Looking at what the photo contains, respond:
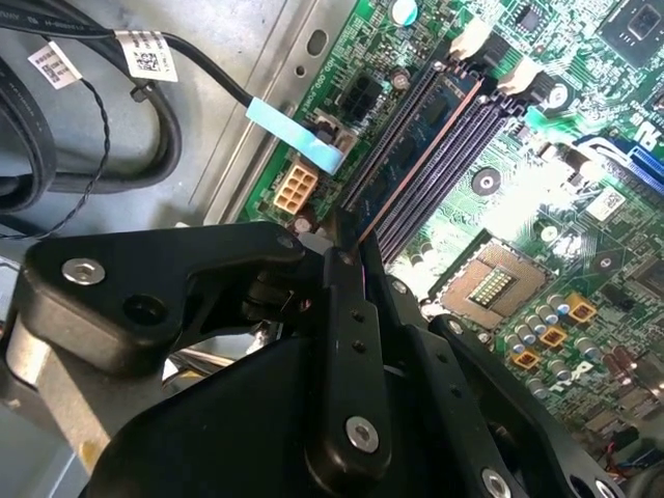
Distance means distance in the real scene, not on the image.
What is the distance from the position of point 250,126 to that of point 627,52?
141mm

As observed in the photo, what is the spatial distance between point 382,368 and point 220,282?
4.1 cm

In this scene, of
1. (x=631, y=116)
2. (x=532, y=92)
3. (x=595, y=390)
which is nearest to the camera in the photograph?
(x=532, y=92)

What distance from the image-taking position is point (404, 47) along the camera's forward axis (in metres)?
0.142

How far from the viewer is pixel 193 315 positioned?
92 mm

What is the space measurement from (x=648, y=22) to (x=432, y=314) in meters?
0.139

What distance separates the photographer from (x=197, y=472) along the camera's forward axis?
54mm

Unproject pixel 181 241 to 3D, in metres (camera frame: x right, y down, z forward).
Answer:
(-0.033, -0.002, 0.090)

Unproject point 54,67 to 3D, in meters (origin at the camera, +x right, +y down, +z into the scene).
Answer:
(-0.100, -0.065, 0.147)

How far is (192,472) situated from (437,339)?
0.207ft

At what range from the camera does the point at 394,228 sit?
0.171 metres

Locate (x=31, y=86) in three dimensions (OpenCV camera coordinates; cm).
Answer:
(-11.7, -6.3, 15.8)

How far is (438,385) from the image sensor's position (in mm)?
81

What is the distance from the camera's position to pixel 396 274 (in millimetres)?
190

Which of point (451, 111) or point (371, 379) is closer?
point (371, 379)

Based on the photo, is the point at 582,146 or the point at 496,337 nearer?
the point at 582,146

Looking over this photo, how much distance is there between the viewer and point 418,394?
0.083m

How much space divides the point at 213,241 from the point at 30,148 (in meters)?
0.092

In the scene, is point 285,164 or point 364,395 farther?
point 285,164

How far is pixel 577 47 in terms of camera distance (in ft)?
0.470

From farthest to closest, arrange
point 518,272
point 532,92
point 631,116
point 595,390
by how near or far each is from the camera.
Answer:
point 595,390, point 518,272, point 631,116, point 532,92

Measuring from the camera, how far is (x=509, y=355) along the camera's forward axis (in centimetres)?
21.5

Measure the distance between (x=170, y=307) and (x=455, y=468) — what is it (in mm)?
54
